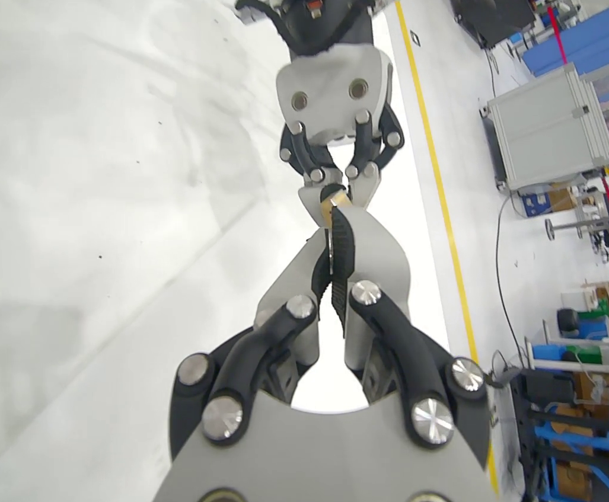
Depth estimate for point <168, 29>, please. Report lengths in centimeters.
about 27.3cm

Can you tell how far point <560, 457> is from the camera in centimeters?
about 174.7cm

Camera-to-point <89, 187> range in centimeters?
about 22.4cm

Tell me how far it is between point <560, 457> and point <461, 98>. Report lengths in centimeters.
about 293.0cm

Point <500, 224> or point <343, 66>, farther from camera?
point <500, 224>

